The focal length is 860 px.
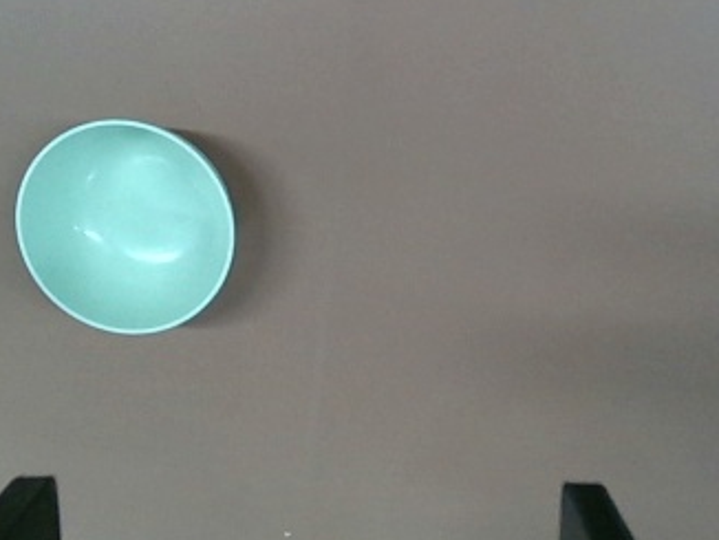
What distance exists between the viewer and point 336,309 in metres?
0.586

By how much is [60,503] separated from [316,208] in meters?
0.298

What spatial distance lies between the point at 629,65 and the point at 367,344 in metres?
0.252

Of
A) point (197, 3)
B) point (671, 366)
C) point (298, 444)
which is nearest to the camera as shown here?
point (197, 3)

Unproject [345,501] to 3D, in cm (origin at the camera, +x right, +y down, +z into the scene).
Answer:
(-1.0, 16.5, 63.0)

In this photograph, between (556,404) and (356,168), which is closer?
(356,168)

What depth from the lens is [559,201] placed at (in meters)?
0.551

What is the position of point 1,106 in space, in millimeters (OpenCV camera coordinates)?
(-237, -108, 560)

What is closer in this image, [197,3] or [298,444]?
[197,3]

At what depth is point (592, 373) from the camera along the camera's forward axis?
1.922ft

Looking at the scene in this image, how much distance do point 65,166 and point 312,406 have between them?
233 millimetres

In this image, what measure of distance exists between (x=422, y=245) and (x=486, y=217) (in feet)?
0.152

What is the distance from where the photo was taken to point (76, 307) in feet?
1.814

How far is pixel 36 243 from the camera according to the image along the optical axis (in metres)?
0.542

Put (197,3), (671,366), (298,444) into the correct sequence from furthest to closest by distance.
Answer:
1. (298,444)
2. (671,366)
3. (197,3)

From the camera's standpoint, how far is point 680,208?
21.51 inches

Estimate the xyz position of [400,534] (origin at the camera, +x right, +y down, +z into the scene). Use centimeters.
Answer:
(3.0, 19.0, 63.5)

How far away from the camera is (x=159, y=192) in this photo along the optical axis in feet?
1.857

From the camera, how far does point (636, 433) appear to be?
597 millimetres

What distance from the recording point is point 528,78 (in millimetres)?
528

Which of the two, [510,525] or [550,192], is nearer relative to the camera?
[550,192]

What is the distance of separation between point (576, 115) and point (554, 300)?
0.408 feet

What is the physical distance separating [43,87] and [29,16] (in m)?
0.046
